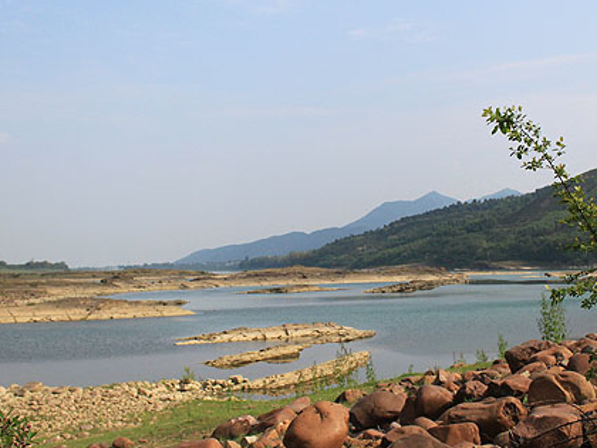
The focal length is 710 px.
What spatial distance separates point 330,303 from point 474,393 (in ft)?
175

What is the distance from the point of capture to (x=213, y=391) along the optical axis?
20516 mm

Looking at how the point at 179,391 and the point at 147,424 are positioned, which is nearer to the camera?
the point at 147,424

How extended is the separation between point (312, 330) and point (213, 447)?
28364 millimetres

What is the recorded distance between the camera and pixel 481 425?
904 centimetres

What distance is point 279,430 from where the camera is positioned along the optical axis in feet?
36.6

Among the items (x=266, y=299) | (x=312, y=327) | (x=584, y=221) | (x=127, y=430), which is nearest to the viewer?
(x=584, y=221)

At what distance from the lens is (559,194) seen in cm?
652

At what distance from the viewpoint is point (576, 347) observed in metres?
13.8

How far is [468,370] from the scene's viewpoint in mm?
16505

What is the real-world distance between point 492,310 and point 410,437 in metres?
39.8

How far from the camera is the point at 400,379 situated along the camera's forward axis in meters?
16.5

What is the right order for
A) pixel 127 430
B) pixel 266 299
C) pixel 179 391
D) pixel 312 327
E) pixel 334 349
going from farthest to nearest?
pixel 266 299
pixel 312 327
pixel 334 349
pixel 179 391
pixel 127 430

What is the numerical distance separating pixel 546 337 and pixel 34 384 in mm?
15307

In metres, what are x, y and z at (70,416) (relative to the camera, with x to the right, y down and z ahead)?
(-5.10, 4.34, 16.77)

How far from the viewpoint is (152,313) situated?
53986mm

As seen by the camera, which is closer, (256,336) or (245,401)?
(245,401)

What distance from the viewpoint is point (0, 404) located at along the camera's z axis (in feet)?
63.5

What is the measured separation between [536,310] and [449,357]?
2126cm

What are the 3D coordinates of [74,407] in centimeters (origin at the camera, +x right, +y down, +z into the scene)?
(-538, 446, 1801)

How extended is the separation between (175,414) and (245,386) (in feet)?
18.5

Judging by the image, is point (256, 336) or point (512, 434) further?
point (256, 336)

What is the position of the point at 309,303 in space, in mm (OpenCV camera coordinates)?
(1068, 7370, 65991)
